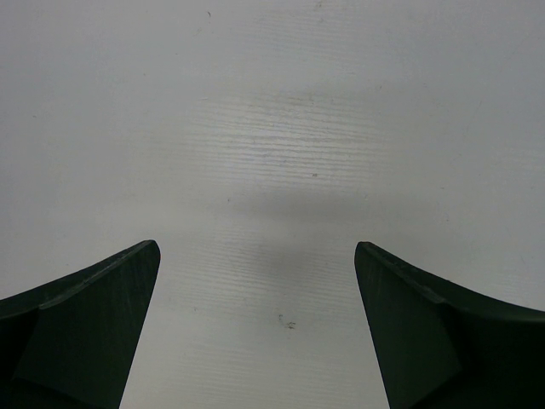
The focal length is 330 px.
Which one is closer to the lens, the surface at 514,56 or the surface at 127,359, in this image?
The surface at 127,359
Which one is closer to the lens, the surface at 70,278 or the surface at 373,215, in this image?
The surface at 70,278
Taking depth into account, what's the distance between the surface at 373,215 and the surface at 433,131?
0.081 meters
